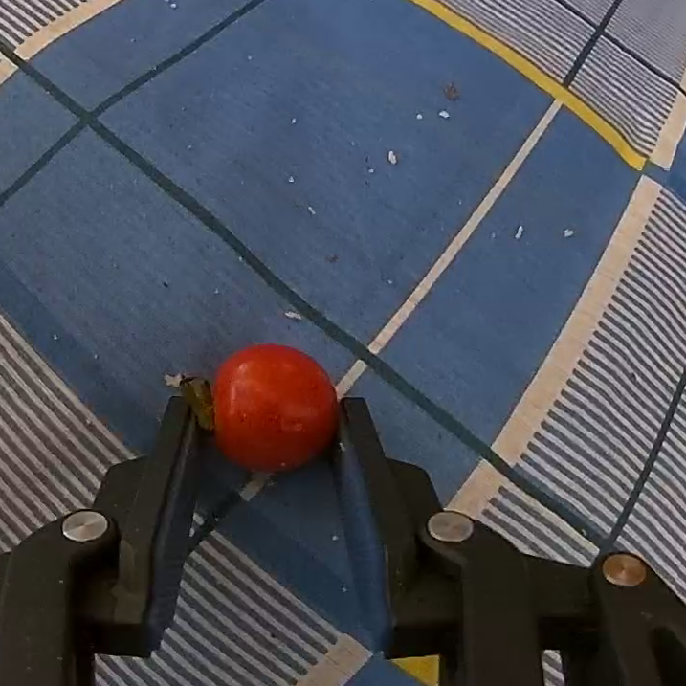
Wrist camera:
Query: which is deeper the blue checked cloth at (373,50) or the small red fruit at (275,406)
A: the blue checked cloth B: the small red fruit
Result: A
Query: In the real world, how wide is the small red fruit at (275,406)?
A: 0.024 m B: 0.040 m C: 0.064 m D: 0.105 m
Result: A
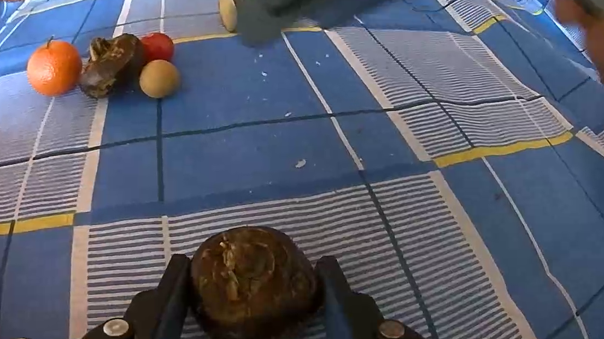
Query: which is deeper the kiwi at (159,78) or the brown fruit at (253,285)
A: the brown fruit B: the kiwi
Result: B
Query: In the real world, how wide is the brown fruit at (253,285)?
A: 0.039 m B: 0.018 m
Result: A
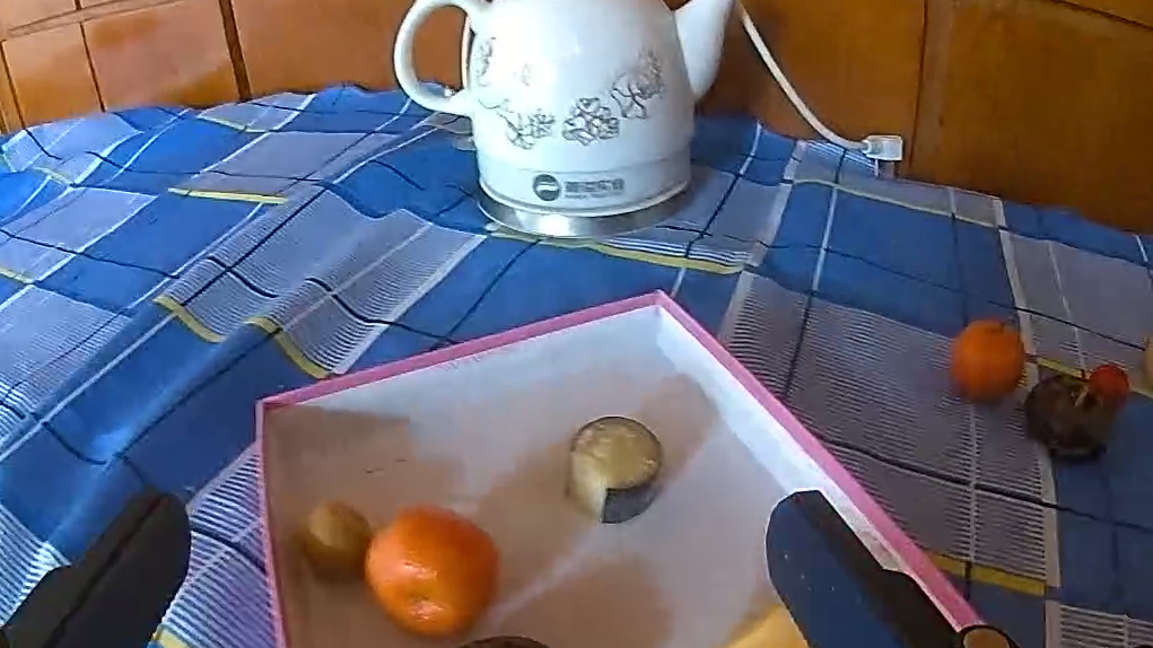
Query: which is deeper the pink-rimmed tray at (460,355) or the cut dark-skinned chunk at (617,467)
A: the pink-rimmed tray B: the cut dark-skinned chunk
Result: A
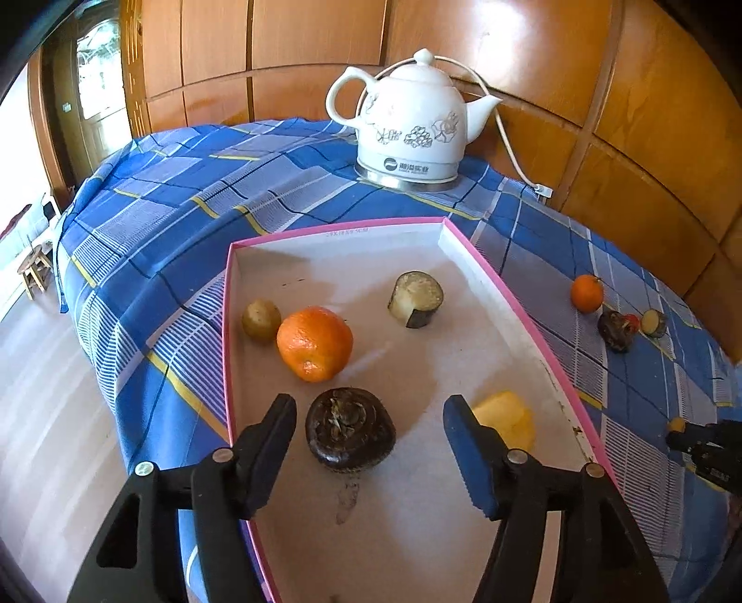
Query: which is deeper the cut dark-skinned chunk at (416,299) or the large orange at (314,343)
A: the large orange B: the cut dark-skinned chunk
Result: B
